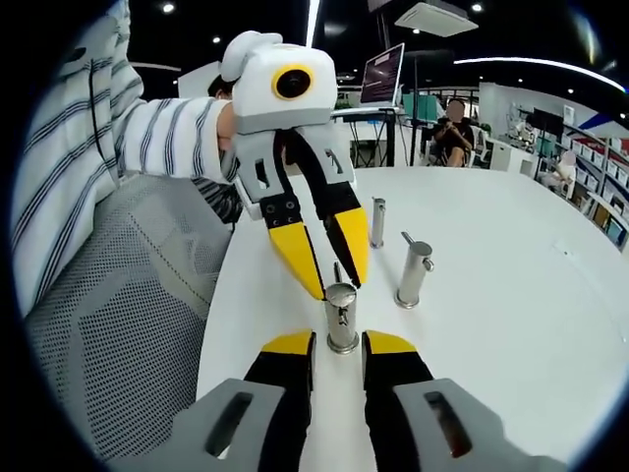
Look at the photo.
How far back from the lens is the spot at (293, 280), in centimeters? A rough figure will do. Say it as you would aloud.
Twenty-two centimetres
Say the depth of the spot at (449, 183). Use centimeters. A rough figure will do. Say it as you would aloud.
Forty-six centimetres
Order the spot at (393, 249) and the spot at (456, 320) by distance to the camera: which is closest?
The spot at (456, 320)
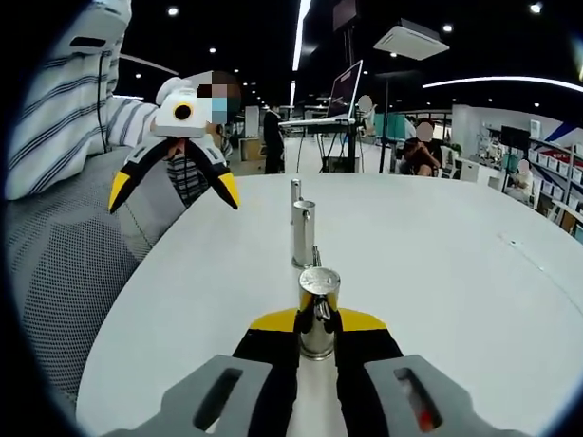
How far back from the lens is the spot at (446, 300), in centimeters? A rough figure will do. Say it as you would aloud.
Thirteen centimetres
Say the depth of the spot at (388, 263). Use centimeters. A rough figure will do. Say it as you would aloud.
Nineteen centimetres
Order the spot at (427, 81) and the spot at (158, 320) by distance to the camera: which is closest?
The spot at (158, 320)
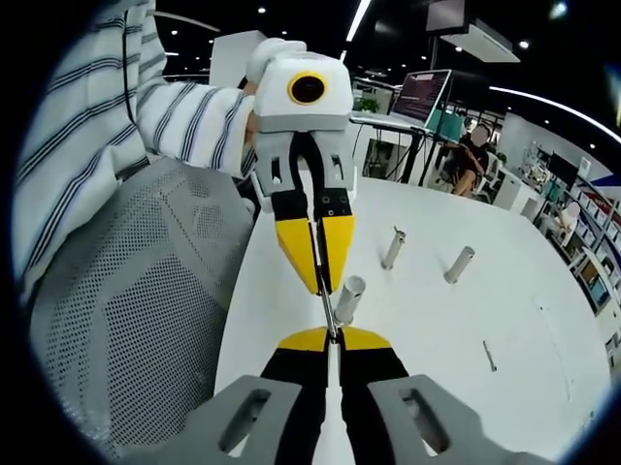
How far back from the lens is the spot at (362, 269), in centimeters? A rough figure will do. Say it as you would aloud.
Twenty-eight centimetres
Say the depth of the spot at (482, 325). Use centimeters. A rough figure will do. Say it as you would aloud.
Twenty-two centimetres
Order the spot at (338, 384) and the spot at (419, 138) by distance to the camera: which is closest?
The spot at (338, 384)
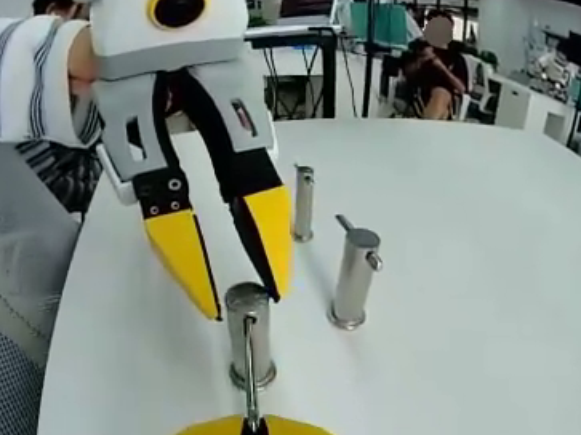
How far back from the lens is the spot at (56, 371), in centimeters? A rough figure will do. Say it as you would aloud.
Sixteen centimetres
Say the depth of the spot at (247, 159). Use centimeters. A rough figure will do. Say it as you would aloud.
Sixteen centimetres
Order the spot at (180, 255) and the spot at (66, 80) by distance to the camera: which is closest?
The spot at (180, 255)
